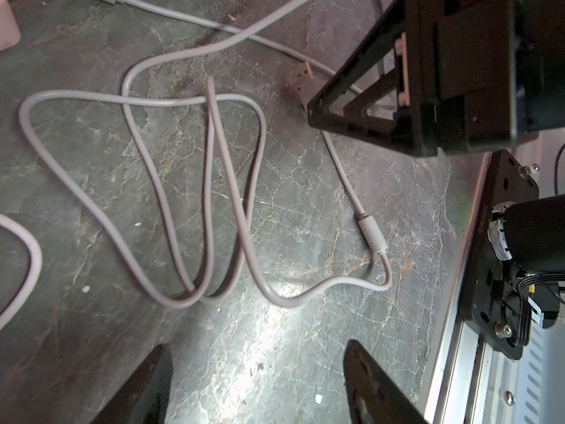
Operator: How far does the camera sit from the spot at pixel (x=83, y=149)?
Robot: Approx. 0.140 m.
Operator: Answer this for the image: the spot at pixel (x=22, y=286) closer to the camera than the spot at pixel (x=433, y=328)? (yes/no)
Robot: Yes.
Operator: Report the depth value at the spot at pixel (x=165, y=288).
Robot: Approx. 0.148 m.
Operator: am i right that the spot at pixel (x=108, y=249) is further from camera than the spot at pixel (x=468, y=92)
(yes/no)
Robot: Yes.
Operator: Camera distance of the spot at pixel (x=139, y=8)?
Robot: Approx. 0.172 m.
